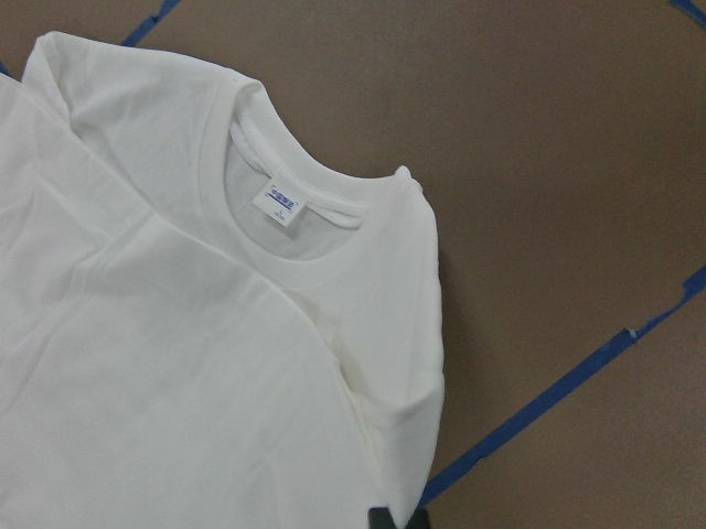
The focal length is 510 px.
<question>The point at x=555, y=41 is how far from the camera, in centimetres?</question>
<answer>33.2 cm</answer>
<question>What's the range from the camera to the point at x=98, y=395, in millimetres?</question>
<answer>348 mm</answer>
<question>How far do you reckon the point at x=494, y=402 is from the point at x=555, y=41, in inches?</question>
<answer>9.3 in</answer>
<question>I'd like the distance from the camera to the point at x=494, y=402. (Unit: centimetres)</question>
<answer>32.2 cm</answer>
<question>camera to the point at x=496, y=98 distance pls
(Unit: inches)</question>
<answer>13.3 in</answer>
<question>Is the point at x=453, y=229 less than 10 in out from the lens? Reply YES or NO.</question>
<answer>NO</answer>
